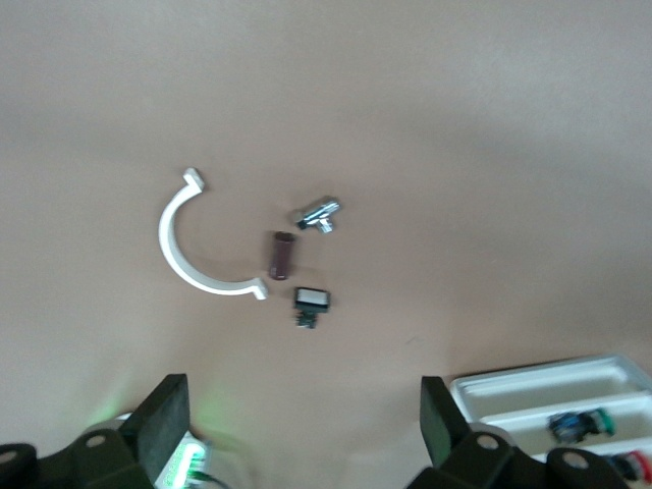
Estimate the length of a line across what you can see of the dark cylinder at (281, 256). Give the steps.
True size ~ 6.4 cm
Opposite edges: (278, 279), (285, 232)
Apparent size = sqrt((285 - 278)**2 + (279 - 232)**2) = 48 px
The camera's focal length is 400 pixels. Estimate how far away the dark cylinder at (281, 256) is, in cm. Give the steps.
Distance from the camera = focal length * true size / apparent size = 400 * 6.4 / 48 = 53.3 cm
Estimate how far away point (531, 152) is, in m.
0.497
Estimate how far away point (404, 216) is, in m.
0.531
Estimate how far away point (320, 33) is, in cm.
43.1
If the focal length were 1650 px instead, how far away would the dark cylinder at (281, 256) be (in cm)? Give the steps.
Distance from the camera = focal length * true size / apparent size = 1650 * 6.4 / 48 = 220.0 cm
